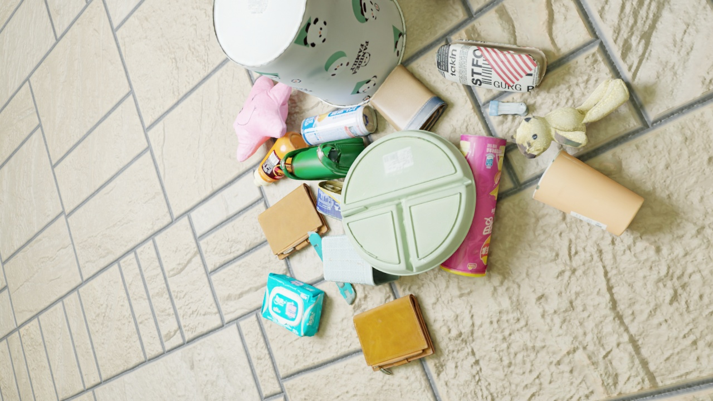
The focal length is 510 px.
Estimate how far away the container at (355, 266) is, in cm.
88.8
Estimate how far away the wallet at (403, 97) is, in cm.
86.3
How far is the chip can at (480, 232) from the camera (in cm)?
78.3
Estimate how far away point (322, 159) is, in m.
0.86
